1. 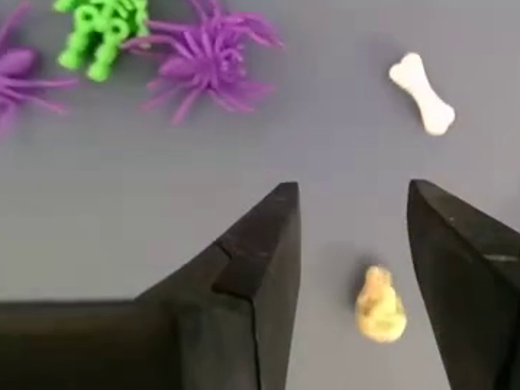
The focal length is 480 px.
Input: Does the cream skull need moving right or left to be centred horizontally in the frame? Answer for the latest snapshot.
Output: left
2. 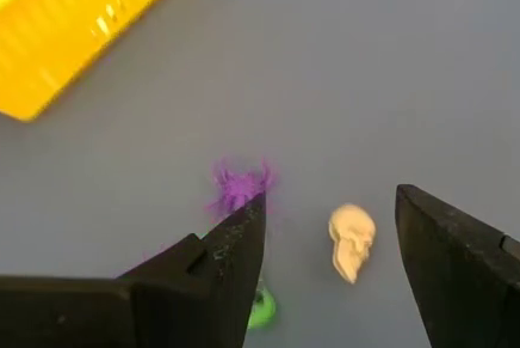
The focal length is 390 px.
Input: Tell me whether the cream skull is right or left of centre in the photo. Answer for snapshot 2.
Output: right
